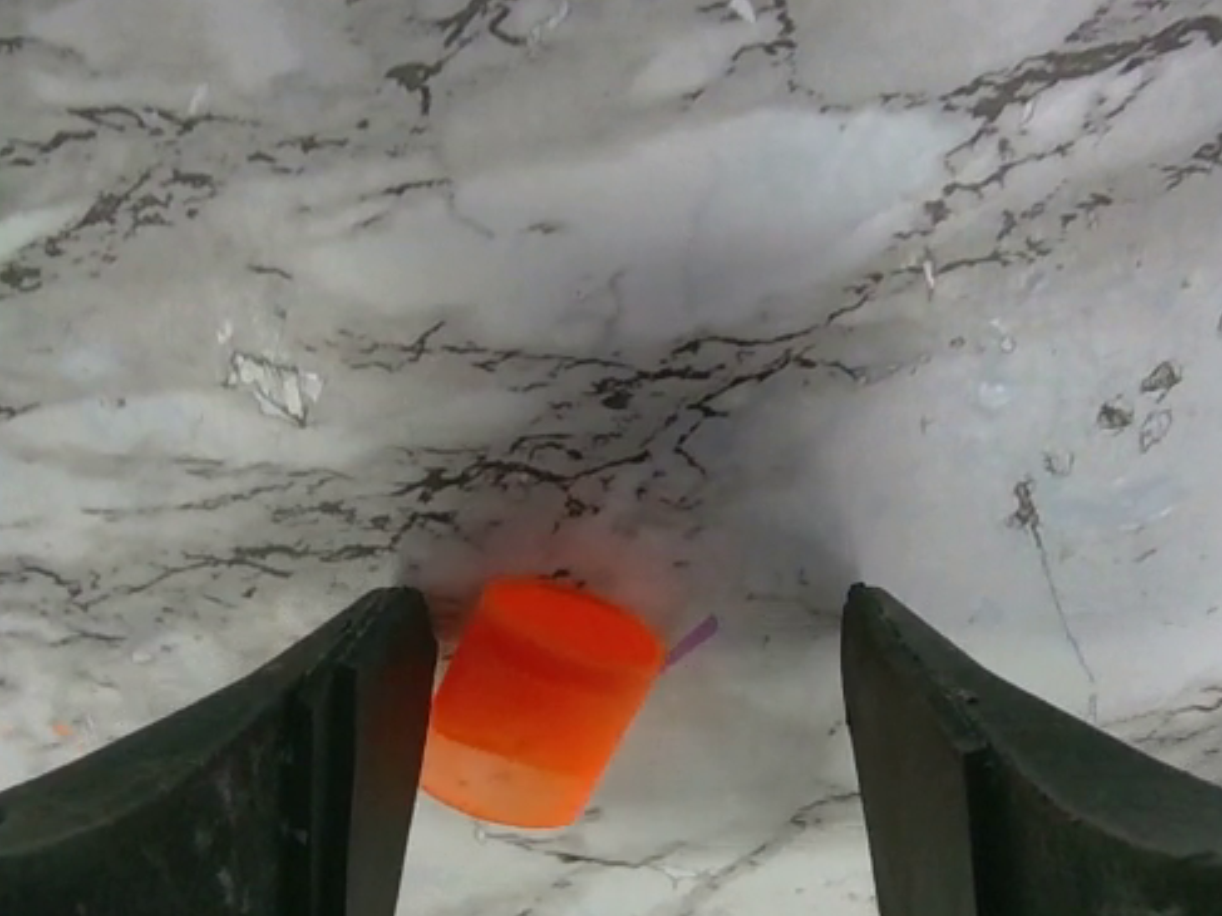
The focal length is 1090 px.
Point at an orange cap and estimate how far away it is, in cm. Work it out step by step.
Location: (558, 658)
Edges: (472, 814), (591, 596)
Size in pixels = sqrt((591 - 472)**2 + (814 - 596)**2) = 248 px
Real size ~ 3.5 cm
Depth = focal length * real size / size in pixels = 1090 * 3.5 / 248 = 15.4 cm
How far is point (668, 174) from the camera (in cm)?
12.5
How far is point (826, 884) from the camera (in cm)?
17.9
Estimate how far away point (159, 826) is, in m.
0.071
